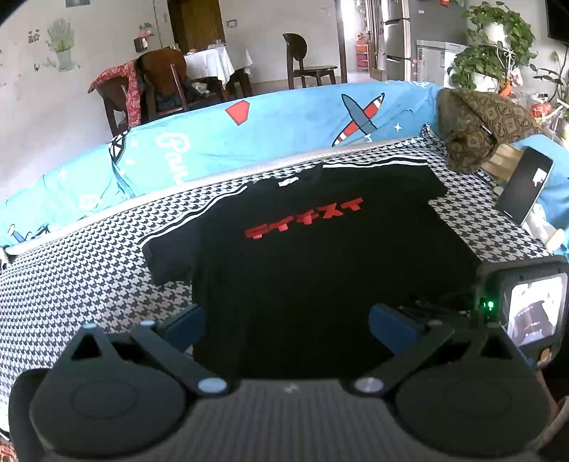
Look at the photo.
- greater camera distance (the spot at (x=294, y=44), the spot at (x=245, y=295)): spot at (x=294, y=44)
- camera-to-spot at (x=133, y=168) distance (centimetres): 56.4
- distance camera to the spot at (x=168, y=229) (centimetres): 48.8
- measured depth of the spot at (x=496, y=289) (centimetres): 12.4
- the spot at (x=252, y=53) behind the spot at (x=315, y=67) (depth) (centimetres): 76.1
- Distance (the spot at (x=245, y=295), the spot at (x=315, y=67)) (centimetres): 287.2
